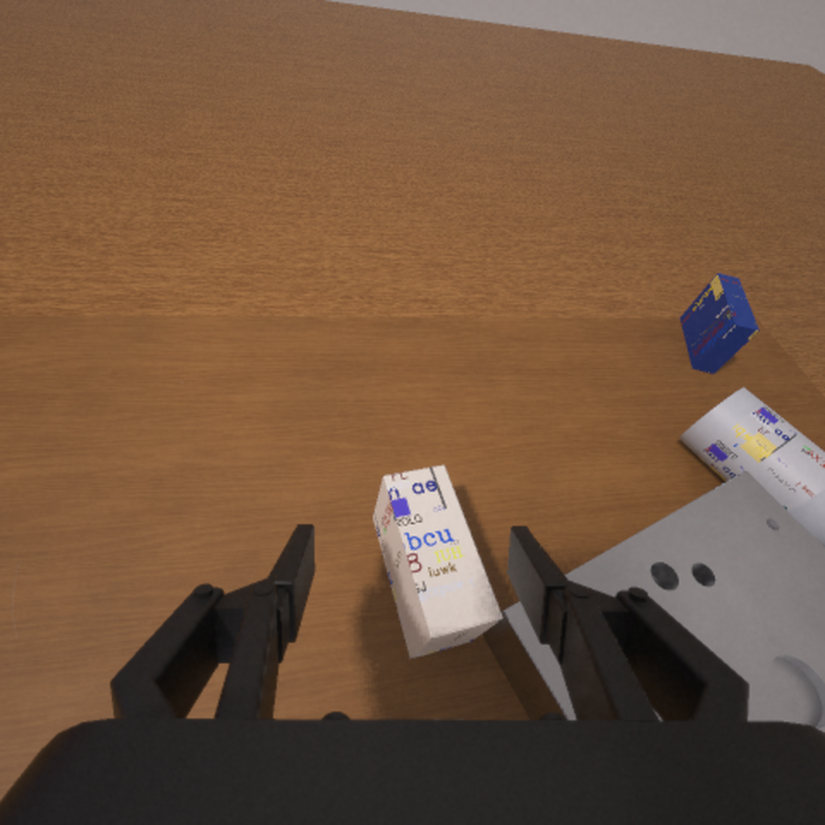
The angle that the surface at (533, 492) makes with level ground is 0 deg.
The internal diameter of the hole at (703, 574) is 12 millimetres.
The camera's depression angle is 52 deg.
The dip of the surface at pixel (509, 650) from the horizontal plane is 90 deg.
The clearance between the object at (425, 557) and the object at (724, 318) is 256 millimetres.
